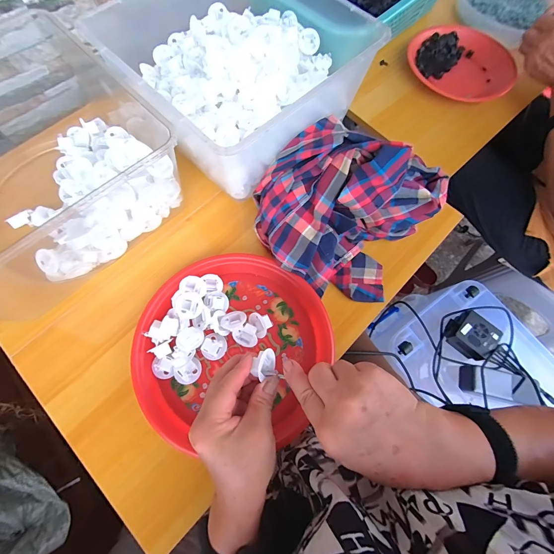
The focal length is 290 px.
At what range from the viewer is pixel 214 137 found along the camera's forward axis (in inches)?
15.73

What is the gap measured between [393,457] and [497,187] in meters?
0.541

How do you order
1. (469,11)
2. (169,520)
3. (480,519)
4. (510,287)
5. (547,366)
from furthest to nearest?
(510,287) → (547,366) → (469,11) → (169,520) → (480,519)

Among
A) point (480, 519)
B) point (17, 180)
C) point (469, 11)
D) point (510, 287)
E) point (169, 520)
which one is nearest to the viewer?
point (480, 519)

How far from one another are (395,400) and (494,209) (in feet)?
1.697

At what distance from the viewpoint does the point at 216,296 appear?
0.381m

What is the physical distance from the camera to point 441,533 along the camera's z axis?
185 mm

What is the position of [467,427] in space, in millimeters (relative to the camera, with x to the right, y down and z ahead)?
(149, 118, 226)

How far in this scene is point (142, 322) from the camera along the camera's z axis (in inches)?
14.07

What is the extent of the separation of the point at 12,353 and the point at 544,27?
33.50 inches

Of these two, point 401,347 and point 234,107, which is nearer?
point 234,107

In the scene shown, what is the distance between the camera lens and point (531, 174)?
0.543 metres

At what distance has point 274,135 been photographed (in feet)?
1.277

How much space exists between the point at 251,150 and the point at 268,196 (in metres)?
0.069

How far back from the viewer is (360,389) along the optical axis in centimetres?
22.5

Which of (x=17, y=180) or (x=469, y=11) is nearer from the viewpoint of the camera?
(x=17, y=180)

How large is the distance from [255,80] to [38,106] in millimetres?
525

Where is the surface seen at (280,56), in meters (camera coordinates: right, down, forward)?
(0.005, -0.306, 0.400)

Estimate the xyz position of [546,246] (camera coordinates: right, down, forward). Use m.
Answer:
(0.490, -0.056, 0.526)

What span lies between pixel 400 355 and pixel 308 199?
1.352 feet

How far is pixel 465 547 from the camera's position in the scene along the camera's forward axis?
17.4cm

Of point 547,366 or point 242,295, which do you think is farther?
point 547,366

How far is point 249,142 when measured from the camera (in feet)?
1.033
